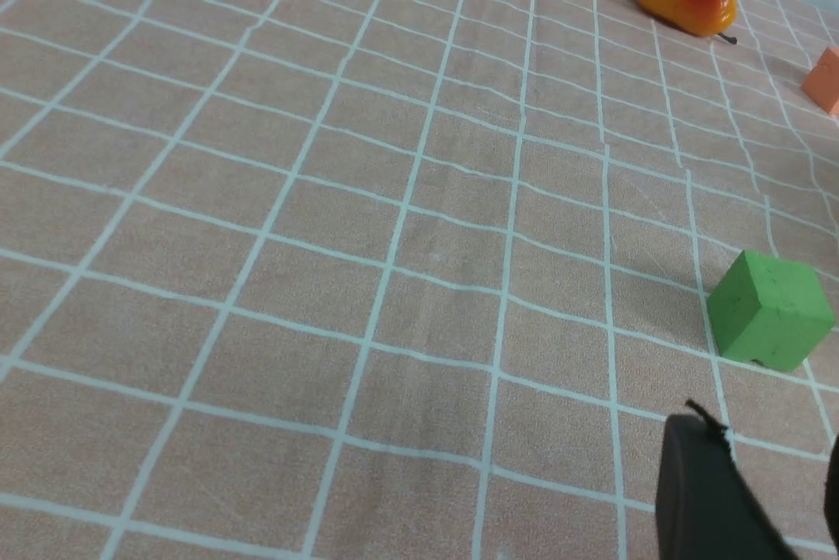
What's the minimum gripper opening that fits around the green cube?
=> Just about 0.052 meters.
